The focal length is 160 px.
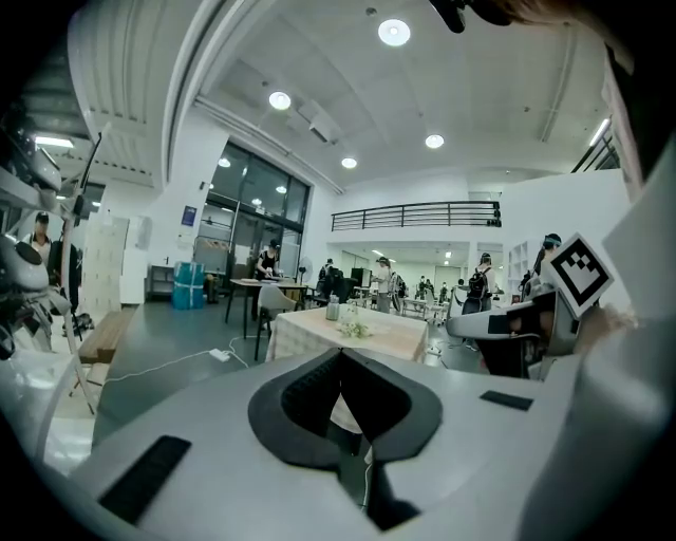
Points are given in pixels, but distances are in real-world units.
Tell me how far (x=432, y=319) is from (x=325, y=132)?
230.67 inches

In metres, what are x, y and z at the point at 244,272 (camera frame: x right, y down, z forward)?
(-2.757, 0.023, 4.266)

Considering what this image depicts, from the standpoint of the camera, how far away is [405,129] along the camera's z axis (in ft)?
11.447

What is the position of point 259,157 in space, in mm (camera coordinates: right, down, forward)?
(-2558, -3659, 4179)

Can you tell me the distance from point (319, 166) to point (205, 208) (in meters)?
4.218

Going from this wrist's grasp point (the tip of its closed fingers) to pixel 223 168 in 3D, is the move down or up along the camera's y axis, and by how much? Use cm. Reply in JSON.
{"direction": "up", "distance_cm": 289.1}

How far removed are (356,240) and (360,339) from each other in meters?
5.526

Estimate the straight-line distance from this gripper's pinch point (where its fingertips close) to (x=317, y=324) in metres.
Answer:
0.701

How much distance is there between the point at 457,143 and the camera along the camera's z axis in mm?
3361

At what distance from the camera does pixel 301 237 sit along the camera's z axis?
596.0 cm

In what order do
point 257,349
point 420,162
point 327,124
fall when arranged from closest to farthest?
1. point 257,349
2. point 327,124
3. point 420,162

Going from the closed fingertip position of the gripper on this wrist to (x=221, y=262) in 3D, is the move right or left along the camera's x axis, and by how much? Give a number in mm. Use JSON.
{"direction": "left", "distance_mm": 3125}

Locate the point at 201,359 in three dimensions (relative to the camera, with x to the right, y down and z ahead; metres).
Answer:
(-1.342, 0.866, 1.145)

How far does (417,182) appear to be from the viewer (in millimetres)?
4881

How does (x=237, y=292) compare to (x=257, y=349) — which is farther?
(x=237, y=292)

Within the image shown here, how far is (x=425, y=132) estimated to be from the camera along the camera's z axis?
3.403 m

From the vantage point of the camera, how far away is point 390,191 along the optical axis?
543.0 cm

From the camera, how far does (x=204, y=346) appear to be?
140.3 centimetres

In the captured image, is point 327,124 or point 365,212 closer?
point 327,124

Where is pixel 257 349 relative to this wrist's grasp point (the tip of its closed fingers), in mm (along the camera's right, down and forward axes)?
(-836, 740, 1311)

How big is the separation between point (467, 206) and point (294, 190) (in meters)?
5.986

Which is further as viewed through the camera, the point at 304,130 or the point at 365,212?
the point at 365,212

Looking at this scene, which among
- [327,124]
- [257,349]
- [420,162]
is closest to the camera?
[257,349]

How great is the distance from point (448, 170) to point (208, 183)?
7172 millimetres

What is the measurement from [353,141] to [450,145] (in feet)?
10.069

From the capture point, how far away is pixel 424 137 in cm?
359.2

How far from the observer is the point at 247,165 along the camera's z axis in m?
3.930
